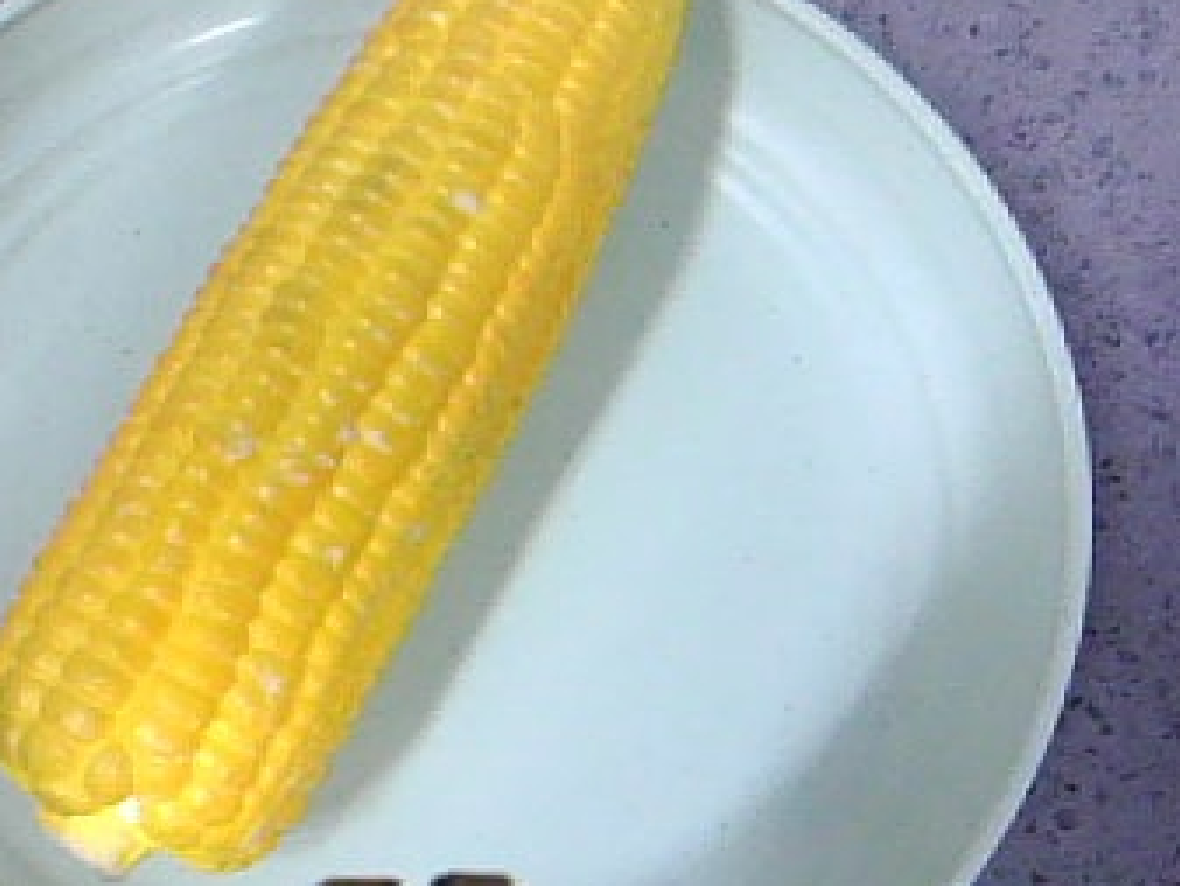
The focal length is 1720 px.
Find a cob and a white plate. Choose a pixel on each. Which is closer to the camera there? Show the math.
Cob: at (204, 625), depth: about 21.3 cm
White plate: at (726, 681), depth: about 25.7 cm
Compare the depths: 21.3 < 25.7
Closer to the camera: cob
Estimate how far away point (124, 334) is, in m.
0.277
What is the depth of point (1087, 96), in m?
0.295
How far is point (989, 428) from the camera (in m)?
0.257
